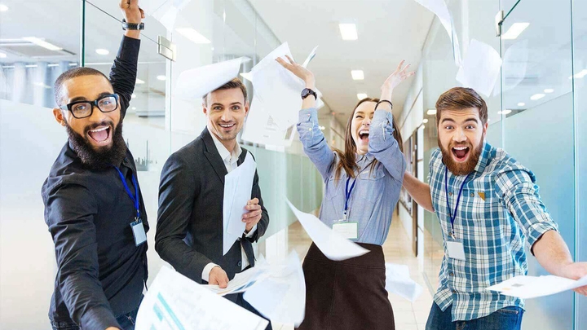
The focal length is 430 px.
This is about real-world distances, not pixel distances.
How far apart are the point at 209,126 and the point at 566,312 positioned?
5.22 feet

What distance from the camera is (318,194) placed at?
39.3ft

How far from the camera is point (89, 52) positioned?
2016mm

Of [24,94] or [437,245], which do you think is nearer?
[24,94]

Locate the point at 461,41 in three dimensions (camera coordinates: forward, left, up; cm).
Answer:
(368, -145, 107)

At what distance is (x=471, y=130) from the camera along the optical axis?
1.54 m

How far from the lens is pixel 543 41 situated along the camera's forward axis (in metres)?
1.88

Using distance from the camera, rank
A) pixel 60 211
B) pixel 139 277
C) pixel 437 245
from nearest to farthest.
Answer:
pixel 60 211, pixel 139 277, pixel 437 245

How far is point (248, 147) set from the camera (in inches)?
179

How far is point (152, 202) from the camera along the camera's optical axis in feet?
8.70

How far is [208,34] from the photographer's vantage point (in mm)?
3689

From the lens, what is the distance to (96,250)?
46.7 inches

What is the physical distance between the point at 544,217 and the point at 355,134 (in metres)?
0.92

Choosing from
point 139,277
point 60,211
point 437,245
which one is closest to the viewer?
point 60,211

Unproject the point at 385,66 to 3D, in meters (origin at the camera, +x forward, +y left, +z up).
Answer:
(7.54, -1.62, 1.74)

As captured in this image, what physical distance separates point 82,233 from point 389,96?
1.22 metres

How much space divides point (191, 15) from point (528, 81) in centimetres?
249

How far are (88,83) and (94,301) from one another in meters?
0.66

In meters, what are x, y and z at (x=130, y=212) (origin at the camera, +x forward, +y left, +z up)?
(1.39, 0.53, -0.15)

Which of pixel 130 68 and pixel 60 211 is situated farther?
pixel 130 68

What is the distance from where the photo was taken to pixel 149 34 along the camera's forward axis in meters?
2.71

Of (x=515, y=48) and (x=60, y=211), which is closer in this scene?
(x=60, y=211)

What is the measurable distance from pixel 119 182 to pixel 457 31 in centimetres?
351
